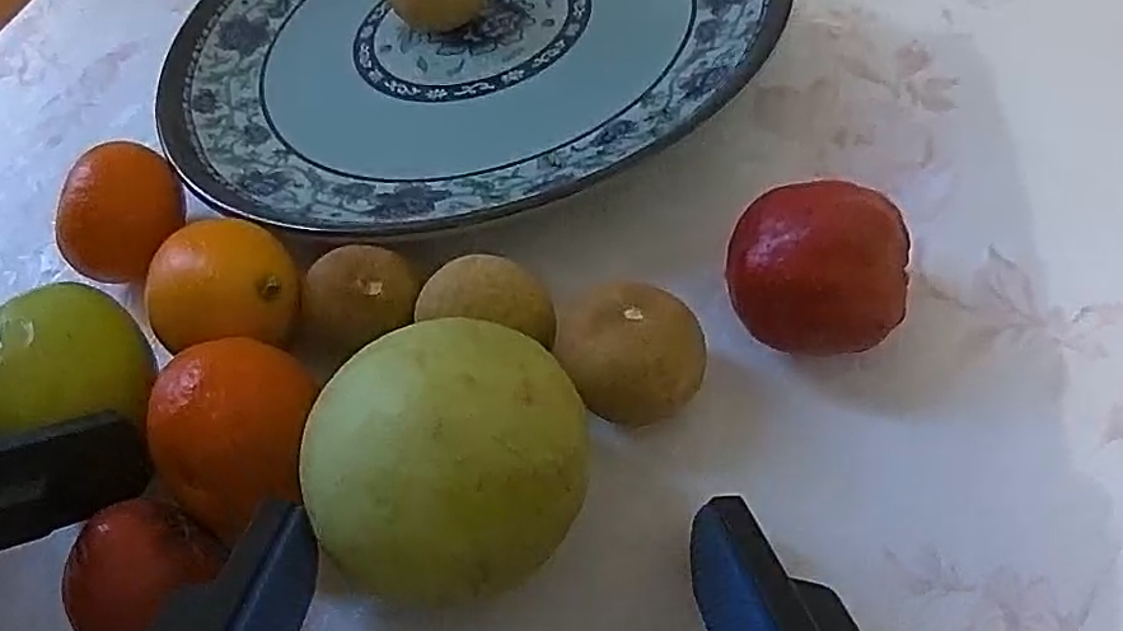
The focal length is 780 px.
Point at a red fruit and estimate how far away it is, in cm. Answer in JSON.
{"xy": [820, 252], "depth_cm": 11.9}
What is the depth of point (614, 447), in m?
0.137
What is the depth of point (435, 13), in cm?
19.3
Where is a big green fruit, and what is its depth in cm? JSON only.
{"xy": [445, 447], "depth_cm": 10.0}
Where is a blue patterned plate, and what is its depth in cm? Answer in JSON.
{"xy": [312, 113], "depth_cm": 19.8}
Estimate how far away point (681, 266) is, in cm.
15.4
